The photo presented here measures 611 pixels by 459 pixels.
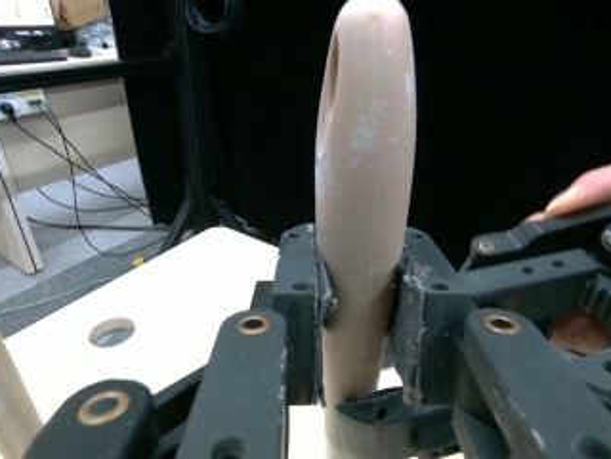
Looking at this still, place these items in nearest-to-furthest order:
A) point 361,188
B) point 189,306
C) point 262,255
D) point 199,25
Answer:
1. point 361,188
2. point 189,306
3. point 262,255
4. point 199,25

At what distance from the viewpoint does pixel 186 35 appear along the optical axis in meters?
1.226

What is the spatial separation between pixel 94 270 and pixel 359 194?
1831 millimetres

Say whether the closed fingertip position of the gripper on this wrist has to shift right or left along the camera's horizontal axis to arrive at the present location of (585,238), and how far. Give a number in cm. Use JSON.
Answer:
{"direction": "right", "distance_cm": 8.5}

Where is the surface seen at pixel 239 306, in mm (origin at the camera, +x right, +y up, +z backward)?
(-84, -99, -535)

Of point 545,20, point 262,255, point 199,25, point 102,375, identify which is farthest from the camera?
point 199,25

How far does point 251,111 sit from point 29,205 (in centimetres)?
142.1

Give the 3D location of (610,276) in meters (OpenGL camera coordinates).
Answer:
(0.097, -0.015, -0.128)

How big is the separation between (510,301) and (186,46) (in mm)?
1313

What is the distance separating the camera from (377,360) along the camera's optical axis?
10.3 centimetres

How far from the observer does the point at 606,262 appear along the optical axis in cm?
13.0

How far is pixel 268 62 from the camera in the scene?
1224 mm

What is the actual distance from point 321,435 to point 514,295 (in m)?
0.298

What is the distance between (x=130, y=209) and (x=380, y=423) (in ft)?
7.179

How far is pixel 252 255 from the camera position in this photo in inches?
25.23

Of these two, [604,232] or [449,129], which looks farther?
[449,129]

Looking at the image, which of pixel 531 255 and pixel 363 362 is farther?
pixel 531 255

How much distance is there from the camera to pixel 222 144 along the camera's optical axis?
1.488 meters

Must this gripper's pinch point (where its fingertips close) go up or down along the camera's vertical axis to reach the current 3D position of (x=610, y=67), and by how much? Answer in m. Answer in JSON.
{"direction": "up", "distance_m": 0.323}

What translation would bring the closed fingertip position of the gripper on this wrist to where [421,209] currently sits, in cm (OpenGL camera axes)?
(31.0, 6.4, -103.7)

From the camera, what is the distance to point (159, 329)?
0.492 metres

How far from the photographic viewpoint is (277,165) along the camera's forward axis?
4.505 feet

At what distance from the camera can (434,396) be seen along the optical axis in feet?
0.265

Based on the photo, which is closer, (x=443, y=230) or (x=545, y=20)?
(x=545, y=20)

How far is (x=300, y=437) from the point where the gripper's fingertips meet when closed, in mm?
317

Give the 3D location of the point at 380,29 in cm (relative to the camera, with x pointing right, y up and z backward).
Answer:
(1.3, 3.6, -7.3)

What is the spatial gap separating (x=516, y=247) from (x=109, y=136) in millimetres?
1892
